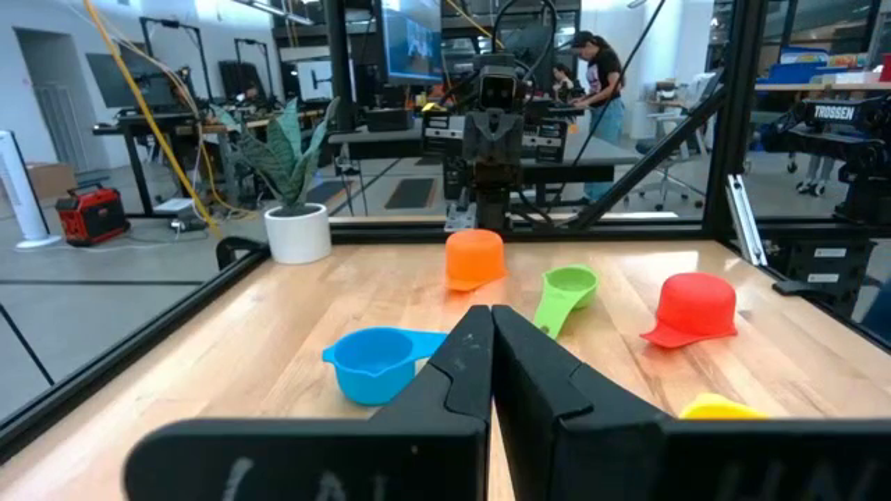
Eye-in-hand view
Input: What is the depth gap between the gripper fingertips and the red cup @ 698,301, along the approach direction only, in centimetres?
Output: Depth-wise, along the approach, the red cup @ 698,301 lies in front of the fingers by 31.4 centimetres.
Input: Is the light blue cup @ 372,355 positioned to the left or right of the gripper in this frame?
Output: With respect to the fingers, the light blue cup @ 372,355 is located on the left.
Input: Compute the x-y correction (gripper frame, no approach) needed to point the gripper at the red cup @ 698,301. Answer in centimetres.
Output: The alignment correction needed for the red cup @ 698,301 in gripper coordinates is 24.0 centimetres right and 14.3 centimetres down.
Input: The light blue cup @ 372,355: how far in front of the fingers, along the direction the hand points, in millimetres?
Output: Only counting the approach direction, the light blue cup @ 372,355 is forward of the fingertip plane by 258 millimetres.
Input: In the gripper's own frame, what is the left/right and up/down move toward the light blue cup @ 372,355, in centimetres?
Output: The sideways and vertical offset from the gripper's axis to the light blue cup @ 372,355 is 8.1 centimetres left and 17.1 centimetres down.
